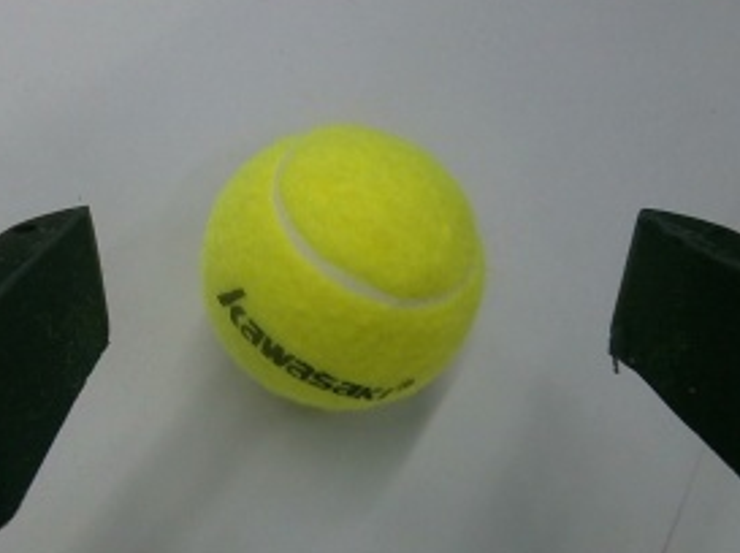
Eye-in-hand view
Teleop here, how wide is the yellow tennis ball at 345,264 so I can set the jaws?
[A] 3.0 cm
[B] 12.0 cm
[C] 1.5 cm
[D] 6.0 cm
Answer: D
